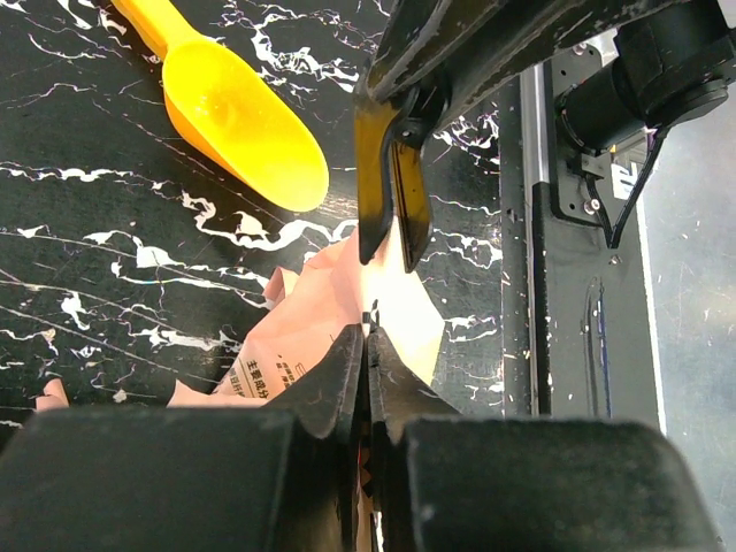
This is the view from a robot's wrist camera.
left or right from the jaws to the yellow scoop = left
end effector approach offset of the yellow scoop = 183 millimetres
